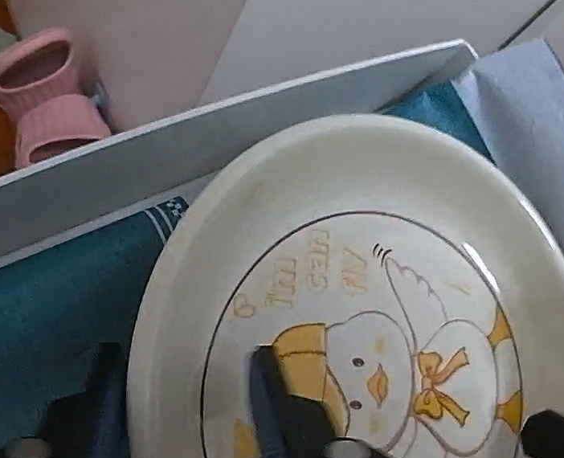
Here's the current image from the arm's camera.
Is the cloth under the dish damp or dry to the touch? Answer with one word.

Unknown

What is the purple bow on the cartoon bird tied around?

The bow is yellow-orange, not purple, and it is tied around the bird's neck.

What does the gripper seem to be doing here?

It seems to be reaching over the dish, perhaps to pick it up or to handle something on it, but the exact task isn't clear.

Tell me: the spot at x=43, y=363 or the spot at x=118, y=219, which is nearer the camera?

The spot at x=43, y=363.

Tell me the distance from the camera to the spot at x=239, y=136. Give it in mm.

Approximately 151 millimeters.

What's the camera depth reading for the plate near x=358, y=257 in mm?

Approximately 162 millimeters.

